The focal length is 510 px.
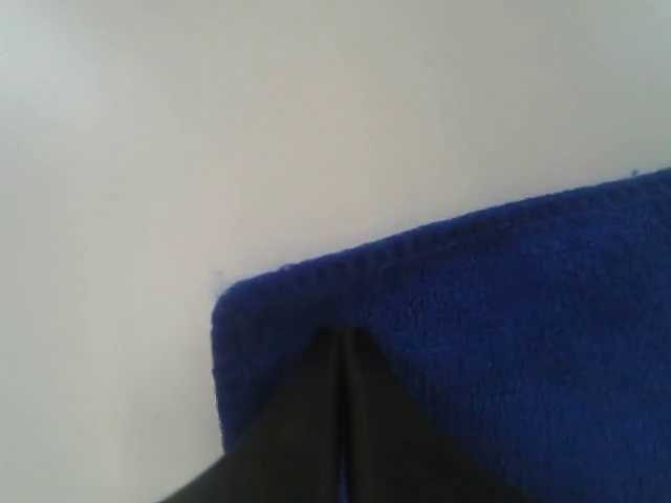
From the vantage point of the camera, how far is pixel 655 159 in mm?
130

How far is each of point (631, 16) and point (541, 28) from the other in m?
0.024

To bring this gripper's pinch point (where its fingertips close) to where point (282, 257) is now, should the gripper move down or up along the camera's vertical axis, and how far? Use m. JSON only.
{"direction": "up", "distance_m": 0.025}

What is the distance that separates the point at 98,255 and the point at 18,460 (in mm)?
53

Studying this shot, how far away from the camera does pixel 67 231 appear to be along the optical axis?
0.443 ft

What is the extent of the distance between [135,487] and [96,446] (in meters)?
0.014

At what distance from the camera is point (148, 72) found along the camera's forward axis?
0.462ft

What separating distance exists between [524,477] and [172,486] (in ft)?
0.267

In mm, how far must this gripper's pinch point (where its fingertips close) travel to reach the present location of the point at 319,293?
17

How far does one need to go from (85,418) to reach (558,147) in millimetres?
135

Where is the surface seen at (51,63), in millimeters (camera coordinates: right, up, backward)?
(-77, 45, -142)

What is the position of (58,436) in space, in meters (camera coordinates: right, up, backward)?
(-0.067, -0.051, -0.127)

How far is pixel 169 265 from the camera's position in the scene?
0.132m

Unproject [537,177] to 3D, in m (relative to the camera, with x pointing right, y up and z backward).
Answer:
(0.051, 0.013, -0.131)

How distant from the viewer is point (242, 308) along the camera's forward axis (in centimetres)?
12.1

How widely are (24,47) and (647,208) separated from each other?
0.167 metres

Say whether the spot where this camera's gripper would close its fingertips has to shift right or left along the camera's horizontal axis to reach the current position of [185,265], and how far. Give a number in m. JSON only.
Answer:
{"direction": "left", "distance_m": 0.040}

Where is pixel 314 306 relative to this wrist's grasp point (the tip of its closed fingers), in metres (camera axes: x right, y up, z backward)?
(-0.006, 0.014, -0.001)

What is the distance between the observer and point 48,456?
4.98 inches

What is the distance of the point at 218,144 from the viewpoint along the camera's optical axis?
137 millimetres

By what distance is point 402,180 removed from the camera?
0.133 m

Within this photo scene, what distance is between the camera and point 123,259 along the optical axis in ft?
0.437
